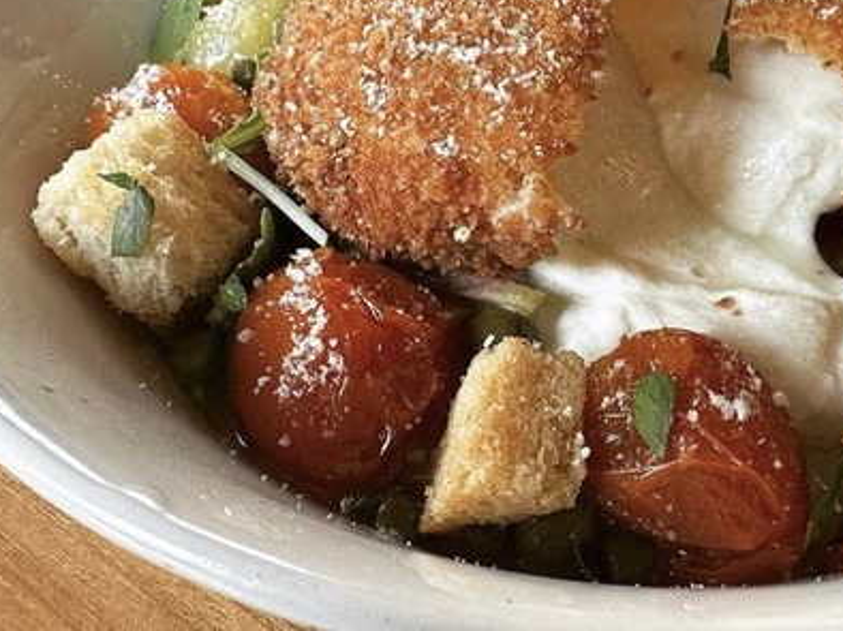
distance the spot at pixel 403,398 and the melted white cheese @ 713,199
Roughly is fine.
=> Around 2 in.
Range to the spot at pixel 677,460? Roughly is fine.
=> It's 9 in away.
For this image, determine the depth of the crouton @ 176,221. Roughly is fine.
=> The crouton @ 176,221 sits about 10 in away.
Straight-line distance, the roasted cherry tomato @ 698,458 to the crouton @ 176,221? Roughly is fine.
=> Straight line: 3 in.
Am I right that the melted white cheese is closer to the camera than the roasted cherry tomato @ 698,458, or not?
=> No
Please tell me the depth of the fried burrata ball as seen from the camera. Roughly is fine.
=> The camera is 10 in from the fried burrata ball.
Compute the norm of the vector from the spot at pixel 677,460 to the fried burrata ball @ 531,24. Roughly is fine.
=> Straight line: 2 in.
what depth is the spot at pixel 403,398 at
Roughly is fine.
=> Roughly 10 in.
